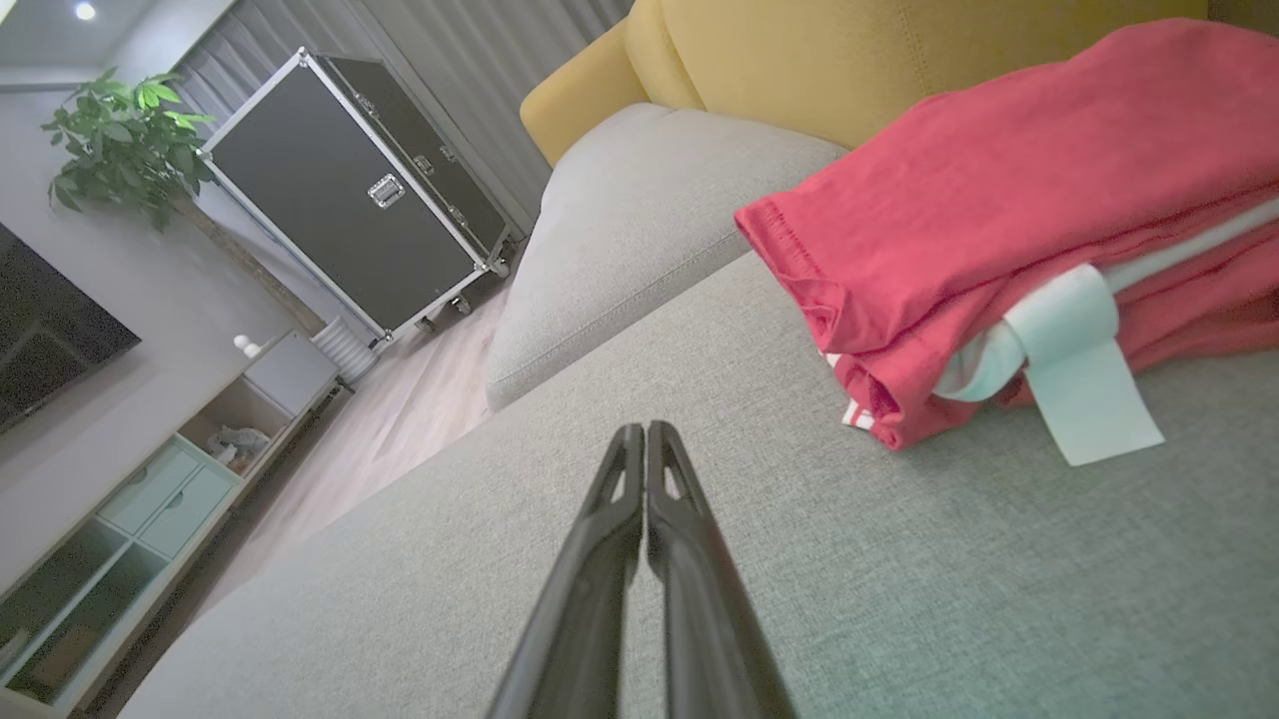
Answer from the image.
Input: If the camera may only move in a straight line, which of the backrest @ (810, 66) or the white label tag @ (1063, 321) is the longer trip to bump?
[1] the white label tag
[2] the backrest
Output: 2
Input: To tow the white label tag @ (1063, 321) further from the centre of the photo, which side of it should the rope be tied to, left or right?
[1] left
[2] right
Output: 2
